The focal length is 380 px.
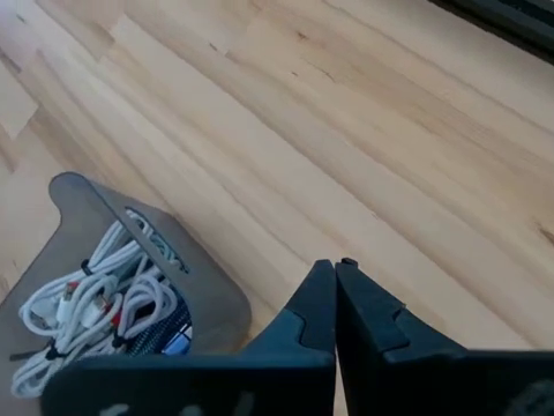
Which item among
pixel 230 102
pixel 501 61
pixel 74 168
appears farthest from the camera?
pixel 74 168

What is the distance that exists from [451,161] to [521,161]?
0.129 feet

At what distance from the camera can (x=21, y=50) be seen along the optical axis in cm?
40.2

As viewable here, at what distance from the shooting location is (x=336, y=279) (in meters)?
0.09

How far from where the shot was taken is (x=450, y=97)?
0.781ft

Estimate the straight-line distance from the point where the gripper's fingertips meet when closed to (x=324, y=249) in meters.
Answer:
0.14

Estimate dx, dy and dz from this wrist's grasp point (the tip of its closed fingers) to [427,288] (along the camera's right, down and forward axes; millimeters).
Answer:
(76, 30, 116)

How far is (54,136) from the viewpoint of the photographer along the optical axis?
14.25 inches

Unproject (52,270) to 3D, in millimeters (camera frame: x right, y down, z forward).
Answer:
(-195, 55, 335)

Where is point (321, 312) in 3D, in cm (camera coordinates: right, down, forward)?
(0.9, 2.0, 7.2)

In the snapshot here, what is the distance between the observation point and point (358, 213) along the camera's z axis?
0.25 metres

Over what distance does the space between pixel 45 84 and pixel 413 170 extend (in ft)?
1.18

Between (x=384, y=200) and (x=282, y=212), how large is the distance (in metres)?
0.07

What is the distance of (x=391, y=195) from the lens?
0.24 m

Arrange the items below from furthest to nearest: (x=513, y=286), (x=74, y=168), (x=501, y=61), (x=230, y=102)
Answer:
(x=74, y=168) → (x=230, y=102) → (x=501, y=61) → (x=513, y=286)

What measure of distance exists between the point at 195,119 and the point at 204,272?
12.8 centimetres

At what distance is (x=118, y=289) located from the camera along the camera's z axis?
0.884 ft

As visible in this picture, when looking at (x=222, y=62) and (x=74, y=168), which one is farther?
(x=74, y=168)

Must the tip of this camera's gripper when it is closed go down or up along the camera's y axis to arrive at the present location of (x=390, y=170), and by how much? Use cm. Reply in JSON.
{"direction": "up", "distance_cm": 4.4}

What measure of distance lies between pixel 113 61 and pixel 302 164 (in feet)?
0.70

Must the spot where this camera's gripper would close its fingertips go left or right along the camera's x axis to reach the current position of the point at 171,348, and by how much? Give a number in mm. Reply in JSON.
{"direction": "left", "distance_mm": 87}

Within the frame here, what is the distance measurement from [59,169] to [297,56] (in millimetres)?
239

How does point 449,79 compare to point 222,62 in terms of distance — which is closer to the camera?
point 449,79

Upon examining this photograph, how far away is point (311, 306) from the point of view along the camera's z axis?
75 millimetres

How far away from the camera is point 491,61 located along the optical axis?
0.763 feet

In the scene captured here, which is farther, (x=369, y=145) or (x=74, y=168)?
(x=74, y=168)

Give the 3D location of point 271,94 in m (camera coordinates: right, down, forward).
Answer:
(-0.003, -0.086, 0.286)
